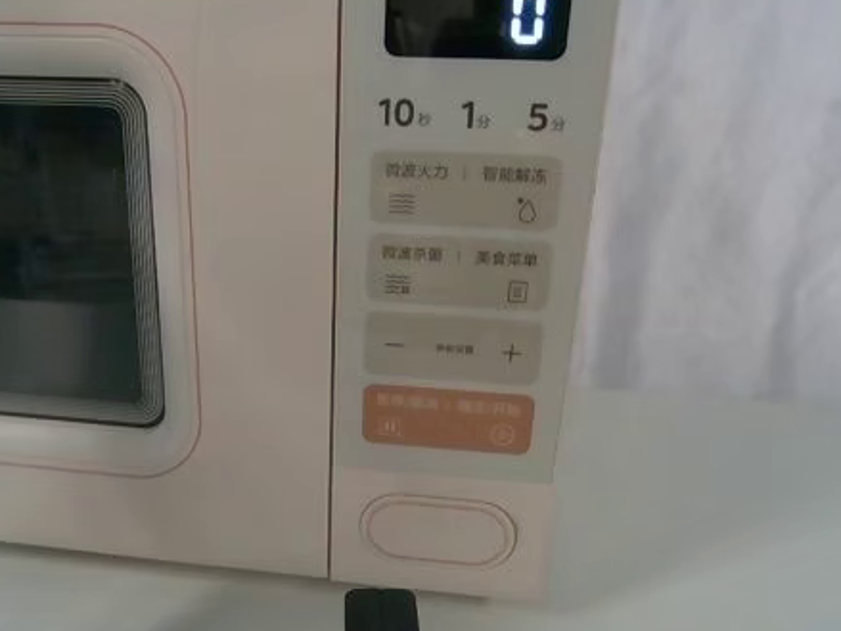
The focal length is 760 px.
Q1. What is the distance between the camera and the button @ (439, 528), in inches?
A1. That's 11.1 inches.

Q2. Roughly how long would you say the button @ (439, 528) is, in inches?
A2. 2.2 inches.

